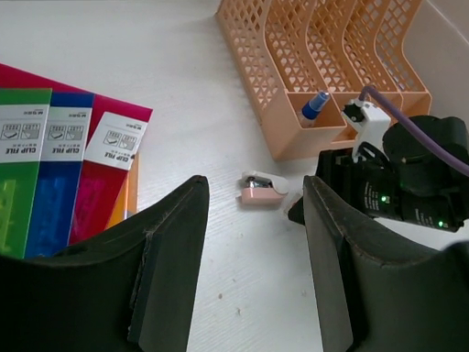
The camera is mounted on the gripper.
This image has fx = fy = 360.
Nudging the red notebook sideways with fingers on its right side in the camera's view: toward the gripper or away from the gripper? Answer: away from the gripper
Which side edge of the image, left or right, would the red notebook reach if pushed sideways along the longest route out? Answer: right
